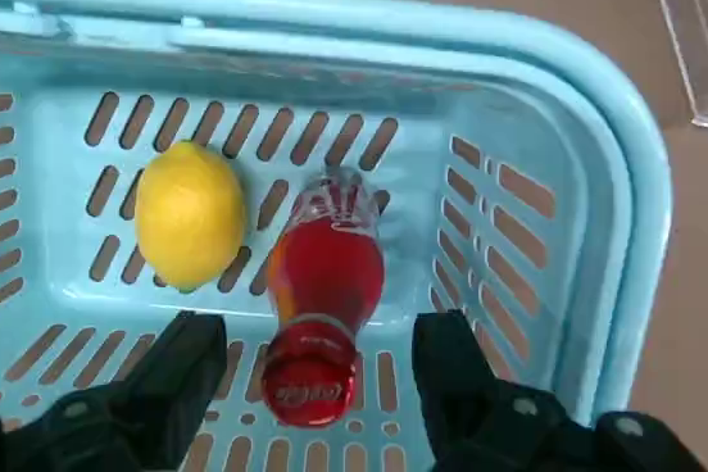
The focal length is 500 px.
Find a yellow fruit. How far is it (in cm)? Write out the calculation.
Position in the image: (190, 213)
Edges: (191, 141), (191, 290)
Span in the image = 290 − 141 = 149 px
Physical span ≈ 8.5 cm
Depth = focal length × physical span / span in the image = 500 × 8.5 / 149 = 28.5 cm
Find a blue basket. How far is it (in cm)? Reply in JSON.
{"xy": [607, 164], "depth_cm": 14.0}
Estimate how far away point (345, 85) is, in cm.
29.9
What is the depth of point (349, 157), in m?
0.316
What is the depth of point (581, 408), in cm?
15.8
